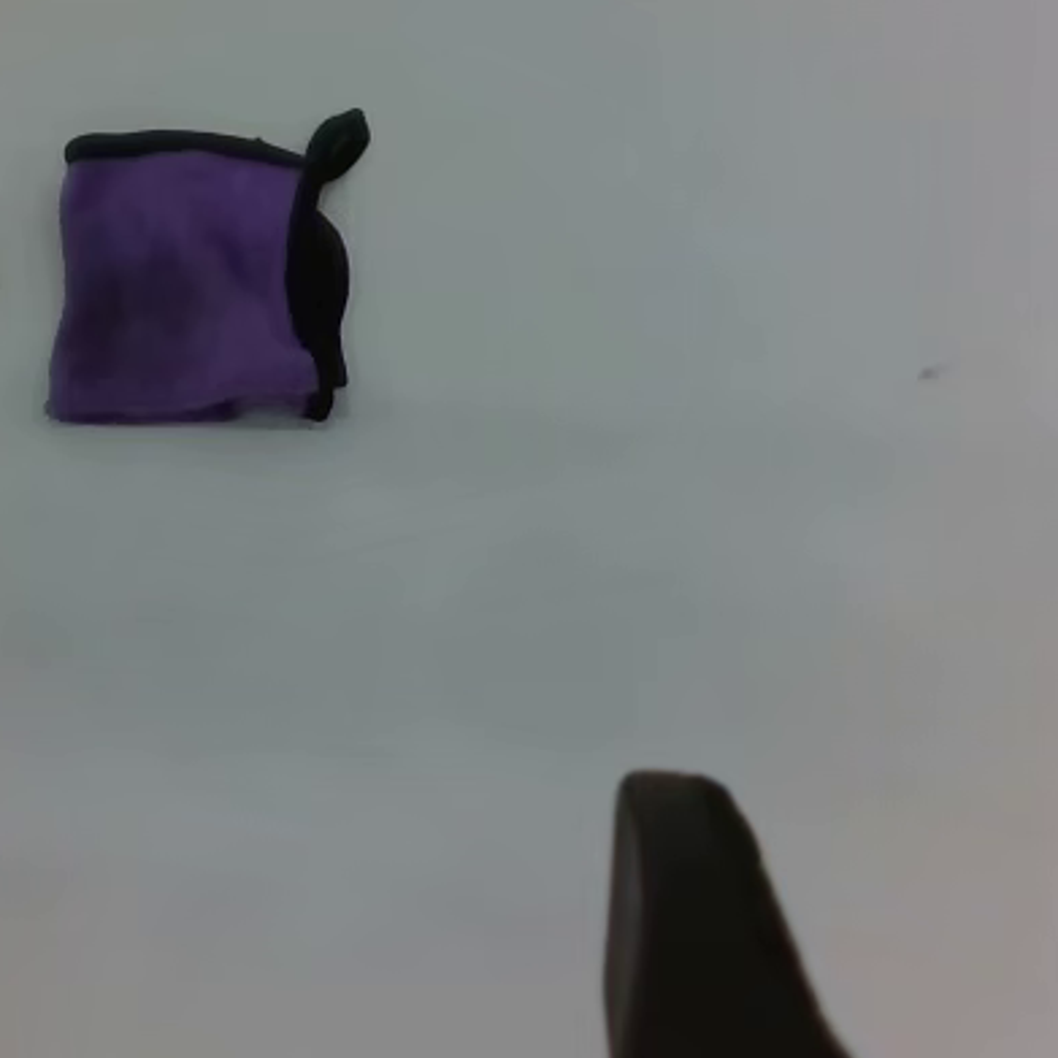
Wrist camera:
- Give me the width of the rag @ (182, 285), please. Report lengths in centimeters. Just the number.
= 10
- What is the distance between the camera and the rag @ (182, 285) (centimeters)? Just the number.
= 59
